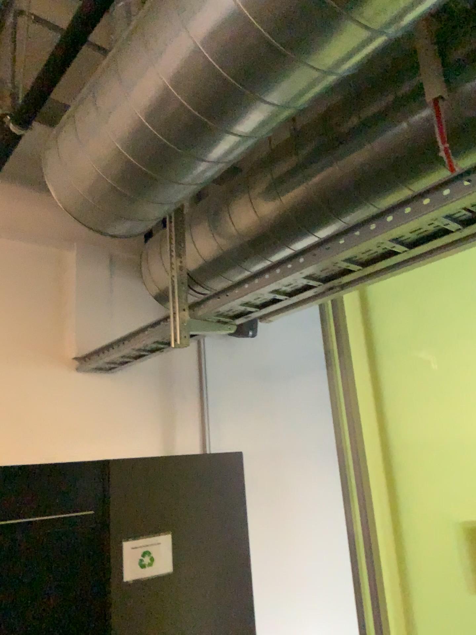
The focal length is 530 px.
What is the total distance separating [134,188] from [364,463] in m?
1.39

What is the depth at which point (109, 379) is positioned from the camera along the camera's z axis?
2.77 metres

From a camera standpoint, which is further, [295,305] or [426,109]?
[295,305]

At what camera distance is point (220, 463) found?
7.74 feet

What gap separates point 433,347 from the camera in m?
1.94

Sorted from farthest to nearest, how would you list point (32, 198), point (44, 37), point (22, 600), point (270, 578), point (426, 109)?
point (270, 578), point (32, 198), point (44, 37), point (22, 600), point (426, 109)

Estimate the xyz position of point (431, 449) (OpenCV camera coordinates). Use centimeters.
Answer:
(70, 50, 191)

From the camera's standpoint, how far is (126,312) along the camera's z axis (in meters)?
2.87

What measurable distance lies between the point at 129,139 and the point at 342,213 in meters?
0.69

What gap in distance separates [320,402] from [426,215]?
264 cm

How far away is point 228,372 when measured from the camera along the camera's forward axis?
329 centimetres

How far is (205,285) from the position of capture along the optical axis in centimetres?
215

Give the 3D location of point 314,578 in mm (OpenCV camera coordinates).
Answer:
(482, 1650, 3273)

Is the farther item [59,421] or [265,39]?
[59,421]

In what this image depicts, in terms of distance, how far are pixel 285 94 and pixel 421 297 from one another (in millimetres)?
1190

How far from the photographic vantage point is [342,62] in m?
0.98

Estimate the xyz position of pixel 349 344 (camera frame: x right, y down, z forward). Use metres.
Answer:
(0.47, 0.14, 2.22)

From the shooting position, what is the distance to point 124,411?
9.11 ft

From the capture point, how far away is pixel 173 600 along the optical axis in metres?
2.04

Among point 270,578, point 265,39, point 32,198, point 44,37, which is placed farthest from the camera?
point 270,578

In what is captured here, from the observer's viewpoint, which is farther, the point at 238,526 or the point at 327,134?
the point at 238,526

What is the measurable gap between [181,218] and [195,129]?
0.91 m

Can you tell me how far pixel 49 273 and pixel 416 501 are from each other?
2.00 meters
